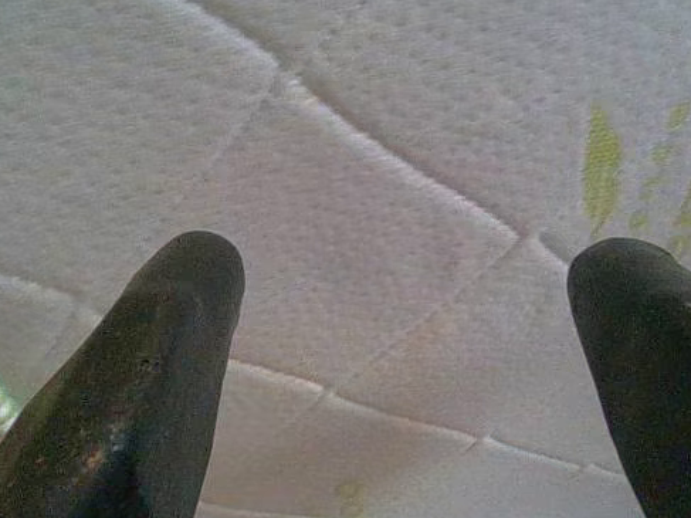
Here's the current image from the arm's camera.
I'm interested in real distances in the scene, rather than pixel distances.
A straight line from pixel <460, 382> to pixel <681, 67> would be 15.6 cm long.
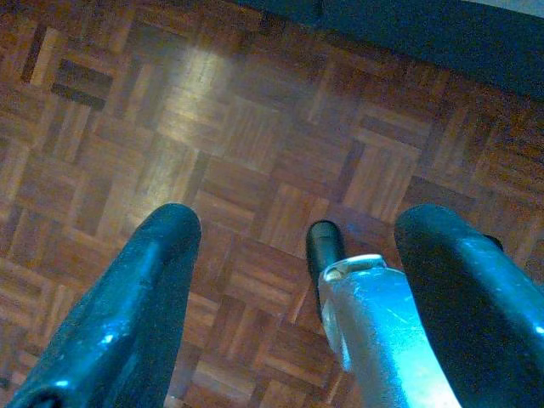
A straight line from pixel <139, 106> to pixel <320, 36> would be 36.9 cm long.
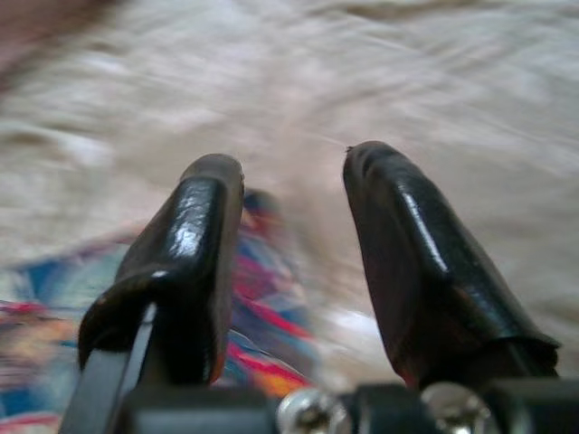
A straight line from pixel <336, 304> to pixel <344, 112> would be 14.7 cm long.
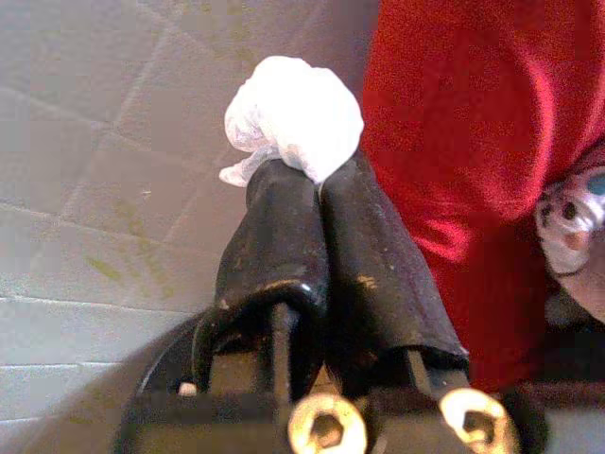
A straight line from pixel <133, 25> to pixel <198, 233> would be 20.4 cm long.
